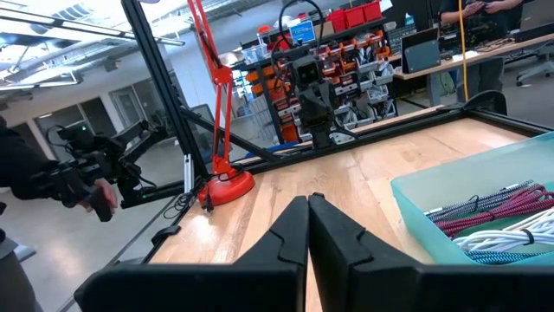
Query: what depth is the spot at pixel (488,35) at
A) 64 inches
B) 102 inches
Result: B
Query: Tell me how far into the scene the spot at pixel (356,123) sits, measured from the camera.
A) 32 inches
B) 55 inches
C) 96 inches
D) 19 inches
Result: C
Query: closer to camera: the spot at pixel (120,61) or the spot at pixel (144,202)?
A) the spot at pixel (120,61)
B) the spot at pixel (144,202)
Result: B
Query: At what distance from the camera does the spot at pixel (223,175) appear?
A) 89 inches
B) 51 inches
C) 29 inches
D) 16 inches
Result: C
